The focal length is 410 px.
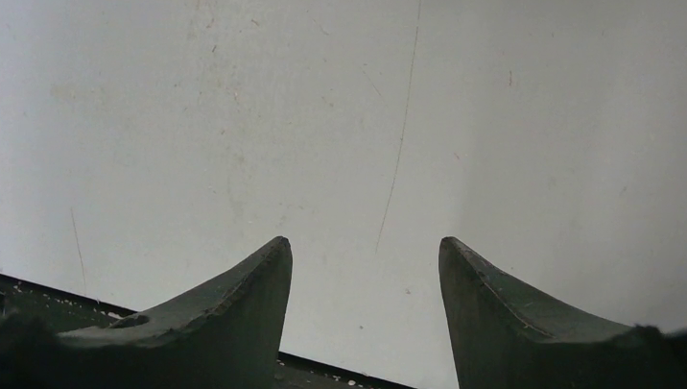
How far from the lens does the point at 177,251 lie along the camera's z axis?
336 mm

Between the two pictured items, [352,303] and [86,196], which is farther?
[86,196]

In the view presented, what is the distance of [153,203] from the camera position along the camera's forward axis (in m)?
0.34

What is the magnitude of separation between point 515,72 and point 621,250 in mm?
139

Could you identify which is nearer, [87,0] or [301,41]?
[301,41]

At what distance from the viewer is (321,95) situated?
30.2 cm

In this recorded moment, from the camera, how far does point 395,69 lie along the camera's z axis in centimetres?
29.0

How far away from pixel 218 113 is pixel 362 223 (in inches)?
5.42

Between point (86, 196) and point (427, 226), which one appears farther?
point (86, 196)

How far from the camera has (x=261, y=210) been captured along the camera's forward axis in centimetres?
31.8

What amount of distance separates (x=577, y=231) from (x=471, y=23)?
159 mm

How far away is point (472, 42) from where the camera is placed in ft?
0.91

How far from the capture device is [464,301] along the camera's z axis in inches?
4.21

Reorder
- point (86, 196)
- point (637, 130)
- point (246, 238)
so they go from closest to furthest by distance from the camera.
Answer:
point (637, 130)
point (246, 238)
point (86, 196)

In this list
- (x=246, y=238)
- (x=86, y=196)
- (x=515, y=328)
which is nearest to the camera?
(x=515, y=328)

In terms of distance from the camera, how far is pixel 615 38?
0.26 meters

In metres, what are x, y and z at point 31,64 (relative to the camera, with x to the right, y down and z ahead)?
(-0.257, -0.107, 0.352)

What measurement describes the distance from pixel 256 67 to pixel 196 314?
0.26 meters

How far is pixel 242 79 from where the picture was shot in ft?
1.03

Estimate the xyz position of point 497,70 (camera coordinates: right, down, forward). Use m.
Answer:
(0.105, -0.084, 0.275)

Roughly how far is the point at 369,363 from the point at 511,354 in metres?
0.26

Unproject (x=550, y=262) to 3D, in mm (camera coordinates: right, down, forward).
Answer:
(143, 47, 276)

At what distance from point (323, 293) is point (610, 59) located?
255 millimetres
